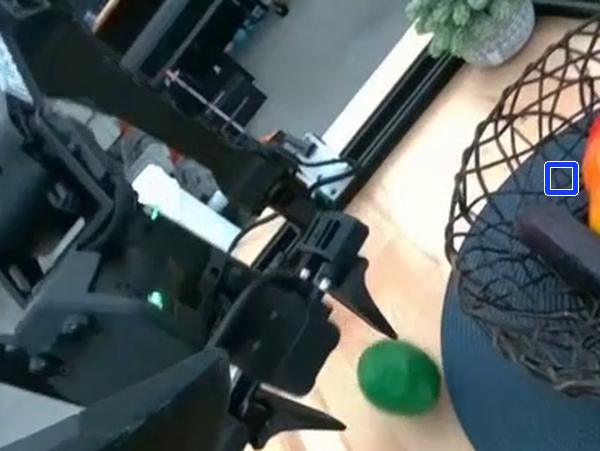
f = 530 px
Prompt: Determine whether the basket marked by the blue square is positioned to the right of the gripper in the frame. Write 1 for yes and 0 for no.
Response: 1

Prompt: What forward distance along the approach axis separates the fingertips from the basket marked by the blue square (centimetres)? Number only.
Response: 36.1

